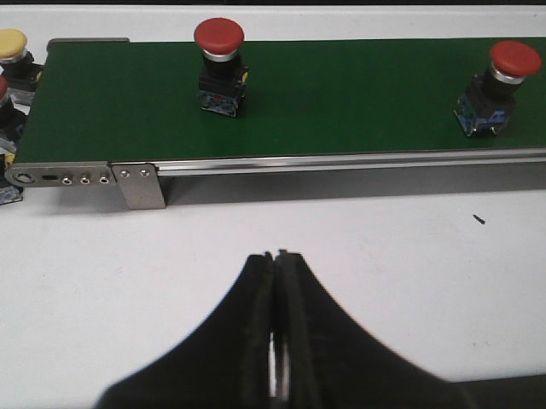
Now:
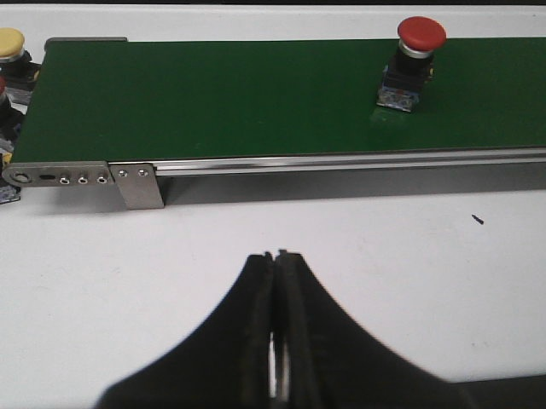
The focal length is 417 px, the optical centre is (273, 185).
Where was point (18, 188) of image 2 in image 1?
[20, 189]
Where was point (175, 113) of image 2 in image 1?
[176, 114]
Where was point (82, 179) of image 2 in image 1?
[84, 179]
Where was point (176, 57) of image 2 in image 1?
[177, 58]
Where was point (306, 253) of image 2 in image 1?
[306, 253]
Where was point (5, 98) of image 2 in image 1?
[8, 99]
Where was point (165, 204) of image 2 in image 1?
[166, 204]
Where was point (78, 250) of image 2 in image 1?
[80, 250]
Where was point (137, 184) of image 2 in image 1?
[139, 184]
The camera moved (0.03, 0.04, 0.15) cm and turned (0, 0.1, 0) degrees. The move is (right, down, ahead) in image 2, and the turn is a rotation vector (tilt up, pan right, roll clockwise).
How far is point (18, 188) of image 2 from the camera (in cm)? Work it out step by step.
In image 1: (20, 189)
Lens distortion: small
Without the rotation = (20, 189) rotated by (0, -0.1, 0) degrees = (19, 189)
Parallax in x = 19 - 18 = 1 px, too small to triangulate
Depth by eye: about 38.6 cm
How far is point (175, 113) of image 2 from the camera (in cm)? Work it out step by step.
In image 1: (176, 114)
Lens distortion: small
Without the rotation = (176, 114) rotated by (0, -0.1, 0) degrees = (175, 114)
Parallax in y = 114 - 113 = 1 px, too small to triangulate
Depth by eye: about 36.8 cm
